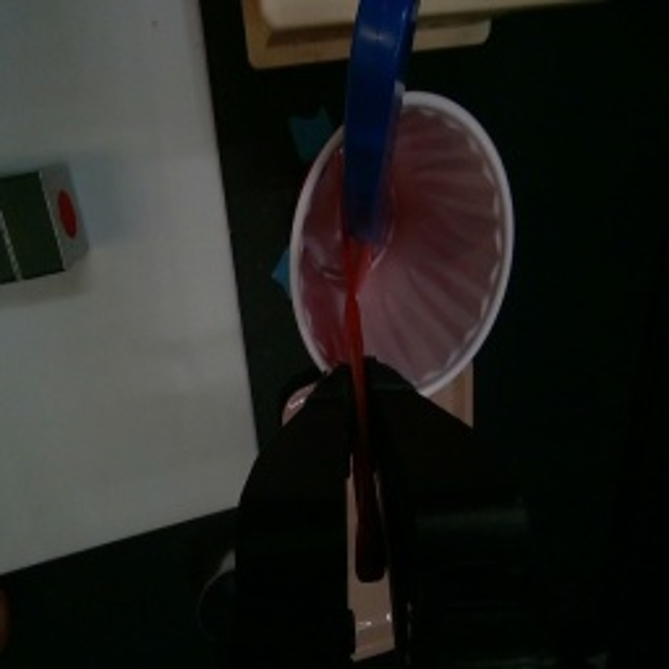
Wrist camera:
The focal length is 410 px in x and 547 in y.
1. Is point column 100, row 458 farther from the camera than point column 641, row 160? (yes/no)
No.
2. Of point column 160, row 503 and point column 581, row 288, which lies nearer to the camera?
point column 160, row 503
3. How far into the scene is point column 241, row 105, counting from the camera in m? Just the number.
0.249
